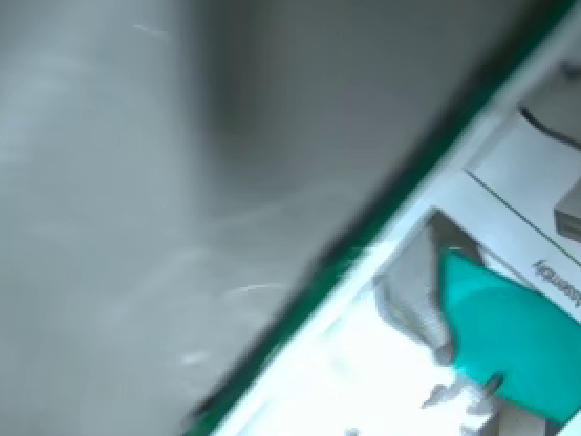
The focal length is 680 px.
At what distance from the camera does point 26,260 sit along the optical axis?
0.15m

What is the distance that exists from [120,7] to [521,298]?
0.317ft

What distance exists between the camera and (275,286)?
0.475ft

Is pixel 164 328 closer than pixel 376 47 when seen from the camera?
No

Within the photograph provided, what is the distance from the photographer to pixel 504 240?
131 mm

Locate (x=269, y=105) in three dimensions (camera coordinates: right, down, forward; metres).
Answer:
(-0.004, -0.022, 0.136)

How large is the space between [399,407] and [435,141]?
0.06 m

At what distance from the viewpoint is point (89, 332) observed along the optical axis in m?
0.15

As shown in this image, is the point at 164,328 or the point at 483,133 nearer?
the point at 483,133

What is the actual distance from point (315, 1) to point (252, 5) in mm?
12

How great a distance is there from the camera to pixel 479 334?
5.40 inches

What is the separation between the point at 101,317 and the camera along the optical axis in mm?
153

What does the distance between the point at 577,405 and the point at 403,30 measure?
0.09 meters

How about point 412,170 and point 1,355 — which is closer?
point 412,170

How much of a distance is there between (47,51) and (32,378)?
71mm

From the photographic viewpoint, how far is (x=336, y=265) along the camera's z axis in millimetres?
141

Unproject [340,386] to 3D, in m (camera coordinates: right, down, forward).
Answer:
(0.011, 0.036, 0.146)

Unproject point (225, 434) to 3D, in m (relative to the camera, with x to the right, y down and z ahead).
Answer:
(-0.014, 0.048, 0.154)

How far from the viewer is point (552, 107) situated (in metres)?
0.12

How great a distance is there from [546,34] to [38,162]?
0.10 m

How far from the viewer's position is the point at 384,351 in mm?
142
